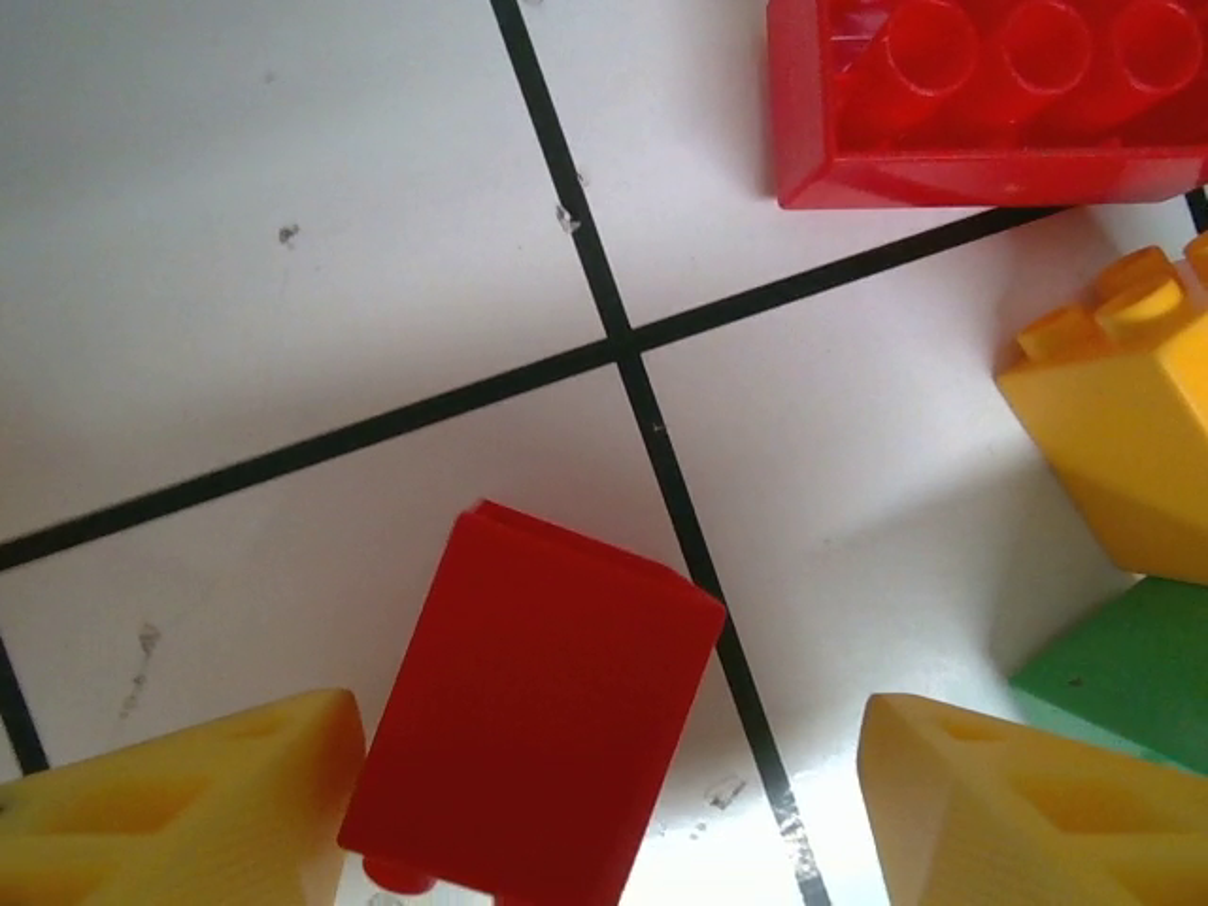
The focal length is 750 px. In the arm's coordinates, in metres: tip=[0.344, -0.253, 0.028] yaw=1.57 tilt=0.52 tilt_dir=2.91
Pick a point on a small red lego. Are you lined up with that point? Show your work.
Small red lego: pixel (529, 710)
Spot straight below the gripper: (611, 729)
Gap right in the picture ≈ -0.010 m
Gap up in the picture ≈ 0.006 m
Picture right, in the arm's axes = (cos(yaw), sin(yaw)) = (cos(1.57), sin(1.57)) = (0.001, 1.000)
Picture up, in the arm's axes = (-sin(yaw), cos(yaw)) = (-1.000, 0.001)
Move = gap right * picture right + gap up * picture up = -0.010 * (0.001, 1.000) + 0.006 * (-1.000, 0.001) = (-0.006, -0.010) m
Goal = tip + move = (0.344, -0.253) + (-0.006, -0.010) = (0.338, -0.263) m
Length of the move = sqrt((-0.006)^2 + (-0.010)^2) = 0.012 m
Lined up (within 0.02 m)? 0.012 < 0.02, so yes
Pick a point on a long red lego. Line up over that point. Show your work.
Long red lego: pixel (982, 95)
Spot straight below the gripper: (611, 729)
Gap right in the picture ≈ 0.048 m
Gap up in the picture ≈ 0.081 m
Picture right, in the arm's axes = (cos(yaw), sin(yaw)) = (cos(1.57), sin(1.57)) = (0.001, 1.000)
Picture up, in the arm's axes = (-sin(yaw), cos(yaw)) = (-1.000, 0.001)
Move = gap right * picture right + gap up * picture up = 0.048 * (0.001, 1.000) + 0.081 * (-1.000, 0.001) = (-0.081, 0.048) m
Goal = tip + move = (0.344, -0.253) + (-0.081, 0.048) = (0.263, -0.205) m
Length of the move = sqrt((-0.081)^2 + 0.048^2) = 0.094 m
Lined up before the move (within 0.02 m)? 0.094 >= 0.02, so no
